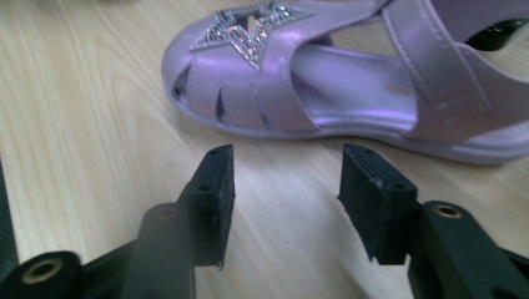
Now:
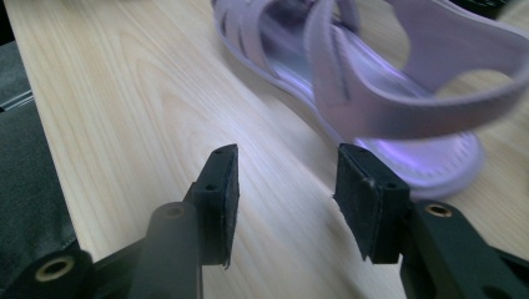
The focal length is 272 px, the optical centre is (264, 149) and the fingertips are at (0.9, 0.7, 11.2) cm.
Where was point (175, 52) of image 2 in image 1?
[155, 67]
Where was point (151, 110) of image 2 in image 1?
[124, 134]
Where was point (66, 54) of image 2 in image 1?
[34, 63]
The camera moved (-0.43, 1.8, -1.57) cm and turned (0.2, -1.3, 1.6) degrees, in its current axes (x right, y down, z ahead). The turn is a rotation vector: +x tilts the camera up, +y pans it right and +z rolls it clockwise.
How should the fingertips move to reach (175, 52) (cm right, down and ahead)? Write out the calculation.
Same point in image 1: (155, 67)
Lens distortion: small
Without the rotation = (155, 67) rotated by (-0.2, 1.3, -1.6) degrees = (160, 72)
Shift in y = 72 - 52 = 20 px
Pixels from centre = 72 - 149 = -77 px
Depth = (focal length * move down - pixels from centre * move ahead) / shift = (272 * 1.8 - (-77) * (-1.57)) / 20 = (489.6 - 120.89) / 20 = 368.71 / 20 = 18.4 cm
Right of the camera = (x - centre x) * depth / focal length = (175 - 264) * 18.4 / 272 = -6.0 cm
Down from the camera = (y - centre y) * depth / focal length = (52 - 149) * 18.4 / 272 = -6.6 cm
Offset = (right, down, depth) - fingertips = (-6.0, -6.6, 18.4) - (0.9, 0.7, 11.2) = (-6.9, -7.3, 7.2) cm
Would closing now pinch that exact spot? no
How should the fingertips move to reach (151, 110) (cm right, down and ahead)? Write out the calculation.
Same point in image 1: (124, 134)
Lens distortion: small
Without the rotation = (124, 134) rotated by (-0.2, 1.3, -1.6) degrees = (131, 139)
Shift in y = 139 - 110 = 29 px
Pixels from centre = 139 - 149 = -10 px
Depth = (focal length * move down - pixels from centre * move ahead) / shift = (272 * 1.8 - (-10) * (-1.57)) / 29 = (489.6 - 15.7) / 29 = 473.9 / 29 = 16.3 cm
Right of the camera = (x - centre x) * depth / focal length = (151 - 264) * 16.3 / 272 = -6.8 cm
Down from the camera = (y - centre y) * depth / focal length = (110 - 149) * 16.3 / 272 = -2.3 cm
Offset = (right, down, depth) - fingertips = (-6.8, -2.3, 16.3) - (0.9, 0.7, 11.2) = (-7.7, -3.0, 5.1) cm
Would closing now pinch that exact spot? no
